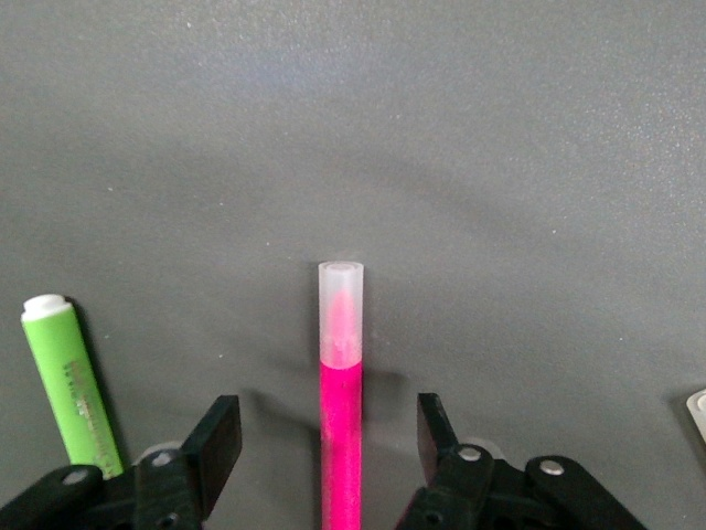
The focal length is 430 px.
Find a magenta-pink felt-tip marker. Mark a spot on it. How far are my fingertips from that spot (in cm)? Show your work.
Where the fingertips would meet: at (329, 431), depth: about 16.4 cm
Magenta-pink felt-tip marker: at (341, 409), depth: about 15.2 cm
Forward = object depth - fingertip depth = 15.2 - 16.4 = -1.2 cm
Right of the fingertips: about 0.5 cm
Down from the fingertips: about -1.3 cm
Distance = sqrt(forward^2 + right^2 + down^2) = sqrt((-1.2)^2 + 0.5^2 + (-1.3)^2) = 1.8 cm
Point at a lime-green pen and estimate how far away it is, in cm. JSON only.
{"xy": [72, 381], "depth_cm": 15.5}
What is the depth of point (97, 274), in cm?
15.4
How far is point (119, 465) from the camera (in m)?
0.171
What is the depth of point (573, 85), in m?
0.132
